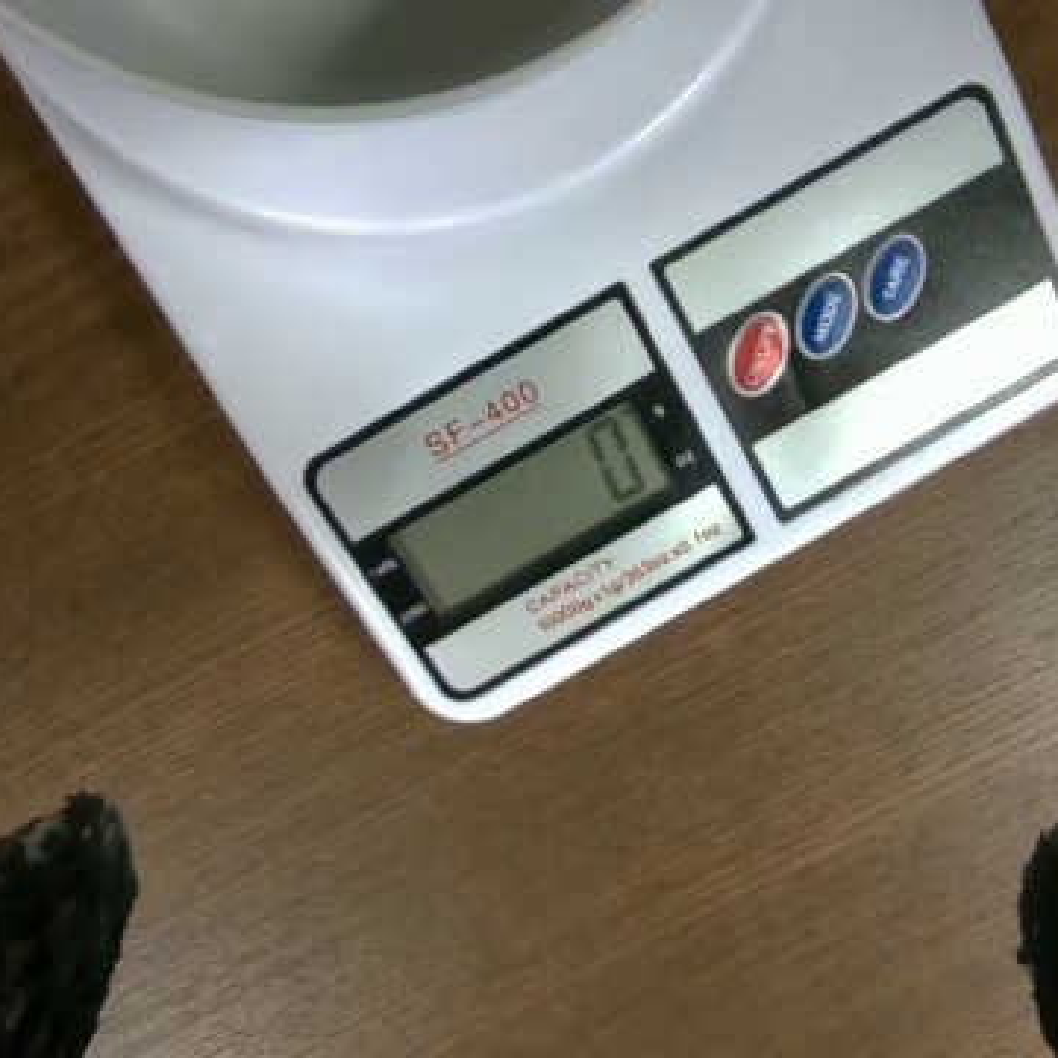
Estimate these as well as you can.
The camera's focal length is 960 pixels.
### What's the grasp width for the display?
17 millimeters

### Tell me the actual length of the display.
52 millimeters

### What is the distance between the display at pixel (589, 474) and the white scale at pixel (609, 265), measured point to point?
38 millimeters

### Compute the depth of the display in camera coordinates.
180 millimeters

